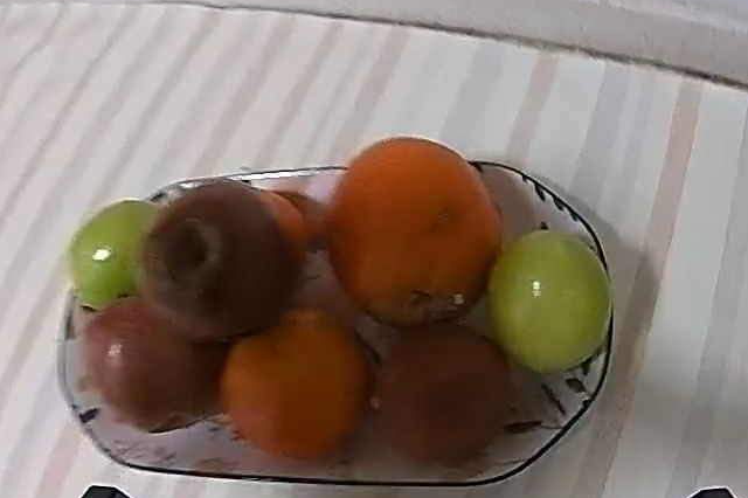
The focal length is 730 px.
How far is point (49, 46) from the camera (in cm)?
50.9
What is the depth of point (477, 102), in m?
0.40
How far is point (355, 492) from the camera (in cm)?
32.6
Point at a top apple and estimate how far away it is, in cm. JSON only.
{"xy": [217, 263], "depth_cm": 26.5}
